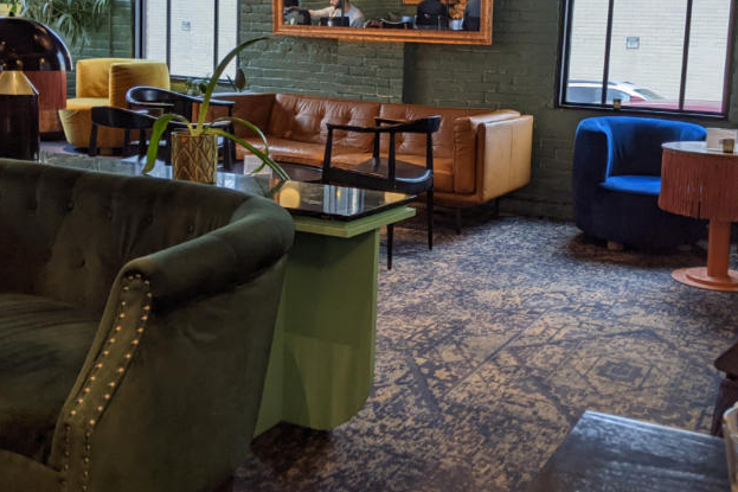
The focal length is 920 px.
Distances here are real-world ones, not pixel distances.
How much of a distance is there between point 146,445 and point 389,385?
162 centimetres

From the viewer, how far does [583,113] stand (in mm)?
6983

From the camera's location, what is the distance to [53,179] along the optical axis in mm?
2659

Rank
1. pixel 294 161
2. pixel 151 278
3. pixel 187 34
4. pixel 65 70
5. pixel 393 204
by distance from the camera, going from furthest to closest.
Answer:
pixel 187 34
pixel 294 161
pixel 65 70
pixel 393 204
pixel 151 278

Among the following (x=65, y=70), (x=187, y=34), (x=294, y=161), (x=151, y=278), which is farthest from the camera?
(x=187, y=34)

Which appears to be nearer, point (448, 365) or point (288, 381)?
point (288, 381)

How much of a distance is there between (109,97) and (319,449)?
6.67m

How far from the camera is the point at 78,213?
2.60 m

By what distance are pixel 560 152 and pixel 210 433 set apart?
5.45 metres

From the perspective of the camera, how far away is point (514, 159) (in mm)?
6737

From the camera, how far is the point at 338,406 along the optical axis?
2762 mm

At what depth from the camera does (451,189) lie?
625 cm

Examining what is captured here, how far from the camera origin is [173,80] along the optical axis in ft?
30.4

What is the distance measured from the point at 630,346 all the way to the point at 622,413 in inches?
32.8

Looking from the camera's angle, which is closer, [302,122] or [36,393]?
[36,393]

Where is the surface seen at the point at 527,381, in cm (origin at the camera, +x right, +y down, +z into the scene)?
(61, 52, 354)

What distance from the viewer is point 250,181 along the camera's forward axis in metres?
2.96

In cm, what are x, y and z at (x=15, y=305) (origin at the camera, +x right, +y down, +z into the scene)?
(-96, 16, 251)

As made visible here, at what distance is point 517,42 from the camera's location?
7126 mm

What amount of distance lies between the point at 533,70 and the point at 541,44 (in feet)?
0.68

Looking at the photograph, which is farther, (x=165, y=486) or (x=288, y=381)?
(x=288, y=381)

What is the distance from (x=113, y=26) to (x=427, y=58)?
3763 millimetres

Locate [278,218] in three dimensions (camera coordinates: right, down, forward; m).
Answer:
(-0.22, -0.07, 2.24)
